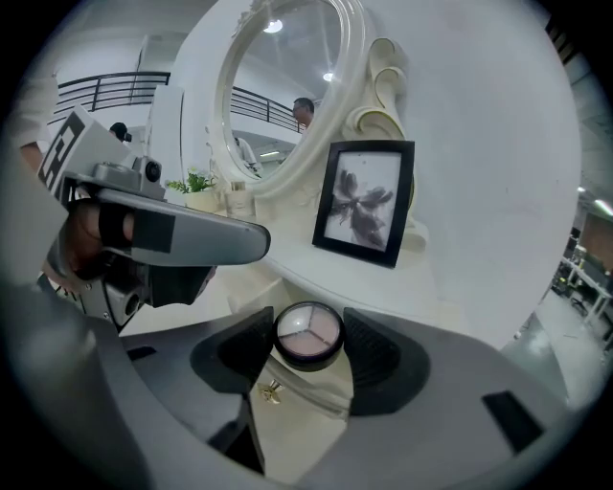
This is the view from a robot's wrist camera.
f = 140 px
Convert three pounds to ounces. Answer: Three pounds is 48 ounces.
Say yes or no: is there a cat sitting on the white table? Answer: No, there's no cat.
How far is the surface at <371, 196> beyond the round compact @ <308, 338> as seen from the camera in centimeters? Answer: approximately 8.6 cm
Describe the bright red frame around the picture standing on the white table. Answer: The picture's frame is black, not red.
Is the surface at <400, 204> less than 9 cm from the camera? Write 1 for yes and 0 for no. Answer: 0
Give me the difference in range between the surface at <238, 214> and the surface at <183, 274>, the first being farther. (in centimeters) Answer: approximately 20.2 cm
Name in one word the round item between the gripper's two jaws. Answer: Compact
